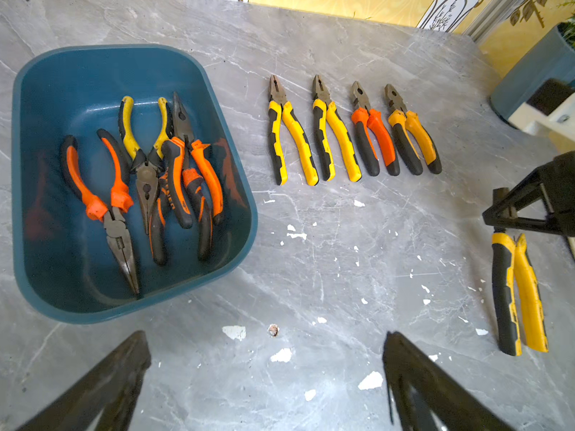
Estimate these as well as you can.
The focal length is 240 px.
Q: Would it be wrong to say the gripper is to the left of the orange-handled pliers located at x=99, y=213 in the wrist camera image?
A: yes
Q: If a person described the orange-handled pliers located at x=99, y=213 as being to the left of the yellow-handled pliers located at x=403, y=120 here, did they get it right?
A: yes
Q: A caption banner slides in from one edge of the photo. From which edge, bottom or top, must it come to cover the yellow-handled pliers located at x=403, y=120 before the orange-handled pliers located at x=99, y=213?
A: top
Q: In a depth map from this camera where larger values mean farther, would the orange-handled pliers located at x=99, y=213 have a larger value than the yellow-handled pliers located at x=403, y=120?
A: no
